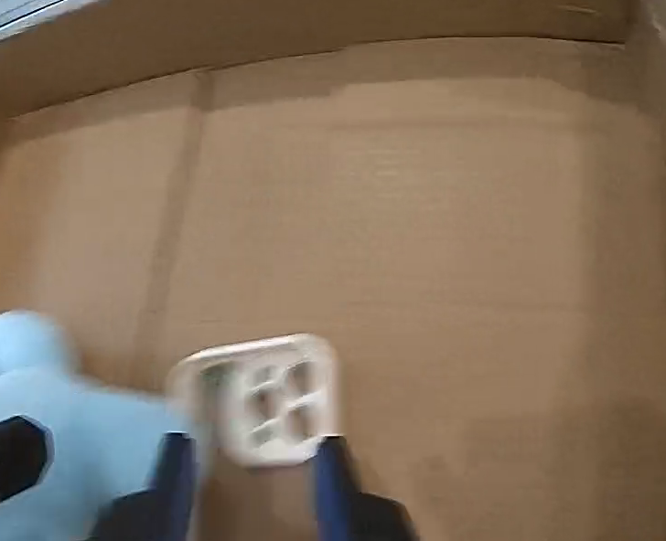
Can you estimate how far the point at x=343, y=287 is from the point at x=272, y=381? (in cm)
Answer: 4.8 centimetres.
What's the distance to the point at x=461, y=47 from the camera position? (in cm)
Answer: 26.9 centimetres.
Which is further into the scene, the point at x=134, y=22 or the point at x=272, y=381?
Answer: The point at x=134, y=22.
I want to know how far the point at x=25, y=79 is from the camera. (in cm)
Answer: 31.1 centimetres.
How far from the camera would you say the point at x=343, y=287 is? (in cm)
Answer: 23.1 centimetres.
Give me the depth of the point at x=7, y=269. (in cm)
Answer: 29.1 centimetres.
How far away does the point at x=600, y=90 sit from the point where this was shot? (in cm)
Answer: 23.8 centimetres.
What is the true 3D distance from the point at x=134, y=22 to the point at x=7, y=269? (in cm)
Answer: 16.1 centimetres.
